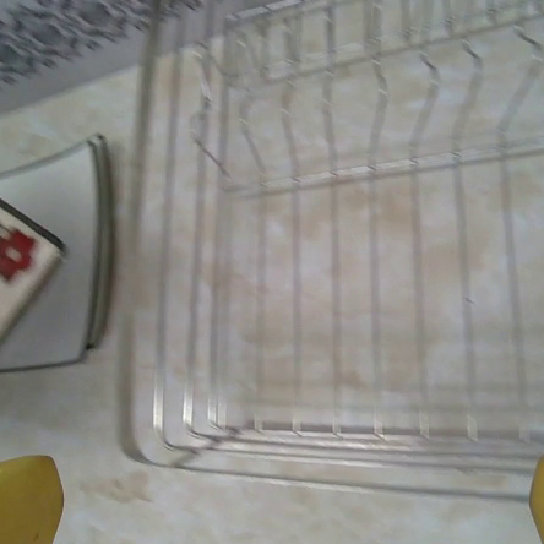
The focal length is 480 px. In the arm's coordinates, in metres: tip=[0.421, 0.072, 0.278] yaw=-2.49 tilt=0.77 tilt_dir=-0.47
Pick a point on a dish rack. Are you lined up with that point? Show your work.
Dish rack: at (403, 275)
Where the gripper would land, going straight down: (443, 429)
Offset right in the image ≈ -0.020 m
Offset up in the image ≈ 0.112 m
Image right, in the arm's axes = (cos(yaw), sin(yaw)) = (cos(-2.49), sin(-2.49)) = (-0.795, -0.606)
Image up, in the arm's axes = (-sin(yaw), cos(yaw)) = (0.606, -0.795)
Move = offset right × image right + offset up × image up = -0.020 × (-0.795, -0.606) + 0.112 × (0.606, -0.795) = (0.084, -0.077) m
Target = tip + move = (0.421, 0.072) + (0.084, -0.077) = (0.505, -0.005) m
Distance to move = √(0.084² + (-0.077)²) = 0.114 m
Lined up (within 0.02 m)? 0.114 ≥ 0.02, so no
